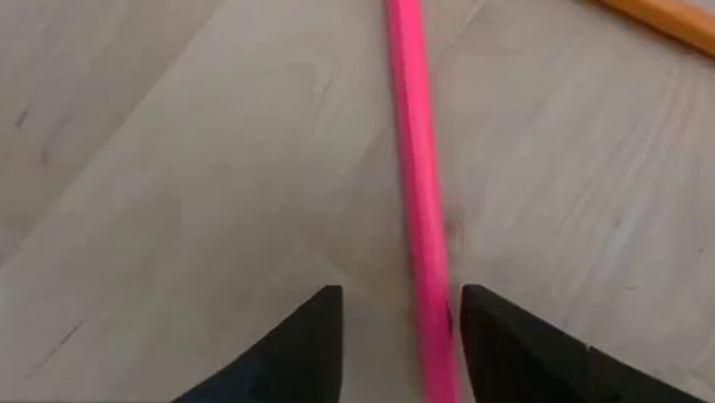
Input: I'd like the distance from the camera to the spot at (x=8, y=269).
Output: 11 centimetres
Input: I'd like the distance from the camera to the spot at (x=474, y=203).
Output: 12 centimetres
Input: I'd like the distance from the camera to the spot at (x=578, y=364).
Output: 7 centimetres
